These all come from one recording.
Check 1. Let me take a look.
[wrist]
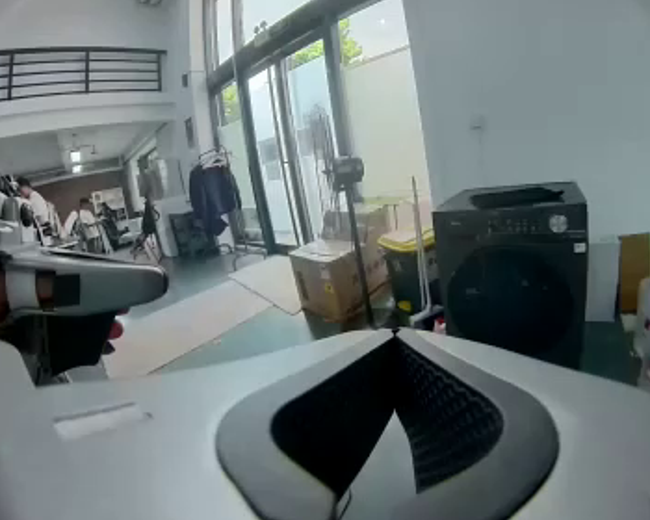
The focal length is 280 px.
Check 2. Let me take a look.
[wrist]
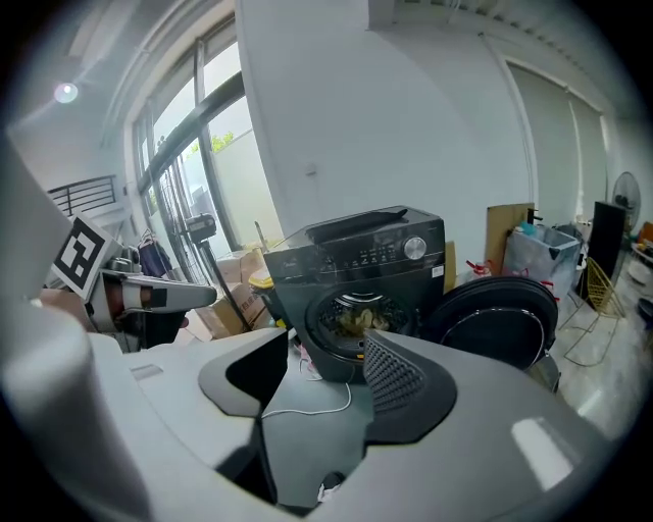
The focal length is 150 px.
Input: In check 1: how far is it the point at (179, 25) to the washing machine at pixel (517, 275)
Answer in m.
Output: roughly 5.86 meters
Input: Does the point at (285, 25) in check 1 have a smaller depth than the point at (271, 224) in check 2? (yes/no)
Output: no
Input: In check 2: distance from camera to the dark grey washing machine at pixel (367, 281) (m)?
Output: roughly 0.46 meters
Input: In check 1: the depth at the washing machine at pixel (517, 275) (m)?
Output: roughly 0.90 meters
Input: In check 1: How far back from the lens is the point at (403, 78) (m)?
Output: roughly 1.87 meters
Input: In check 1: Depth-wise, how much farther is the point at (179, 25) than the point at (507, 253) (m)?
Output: roughly 2.80 meters
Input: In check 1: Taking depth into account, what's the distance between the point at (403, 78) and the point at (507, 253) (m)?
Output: roughly 1.74 meters
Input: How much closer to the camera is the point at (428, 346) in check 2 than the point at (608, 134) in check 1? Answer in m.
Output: 0.80 meters
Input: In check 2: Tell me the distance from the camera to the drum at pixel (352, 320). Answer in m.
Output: roughly 0.74 meters
